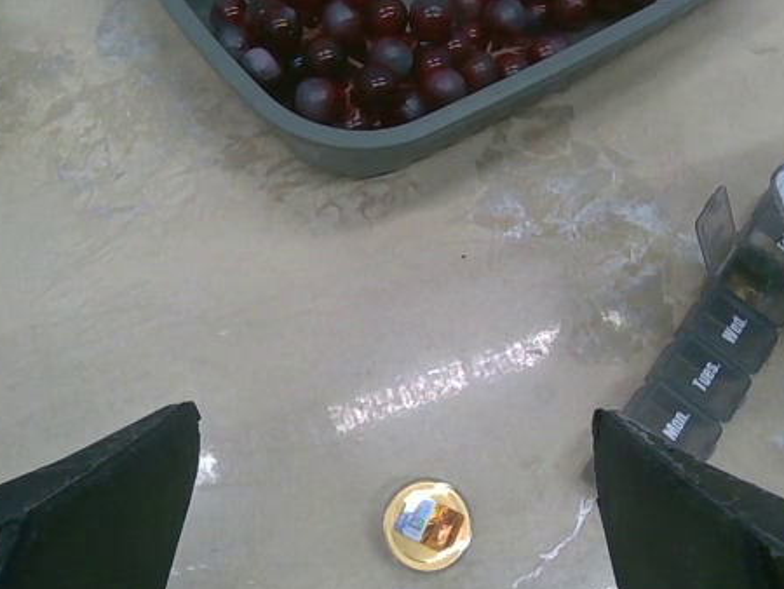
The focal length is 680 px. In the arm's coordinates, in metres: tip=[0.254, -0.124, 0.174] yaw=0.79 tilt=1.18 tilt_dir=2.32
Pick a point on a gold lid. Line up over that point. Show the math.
Gold lid: pixel (425, 523)
Where the gripper would land: (375, 487)
Offset right in the picture ≈ 0.021 m
Offset up in the picture ≈ -0.016 m
Picture right, in the arm's axes = (cos(yaw), sin(yaw)) = (cos(0.79), sin(0.79)) = (0.704, 0.710)
Picture up, in the arm's axes = (-sin(yaw), cos(yaw)) = (-0.710, 0.704)
Move = offset right · picture right + offset up · picture up = 0.021 · (0.704, 0.710) + (-0.016) · (-0.710, 0.704) = (0.026, 0.004) m
Goal = tip + move = (0.254, -0.124) + (0.026, 0.004) = (0.280, -0.120) m
Length of the move = √(0.026² + 0.004²) = 0.026 m
Lined up already (within 0.02 m)? 0.026 ≥ 0.02, so no
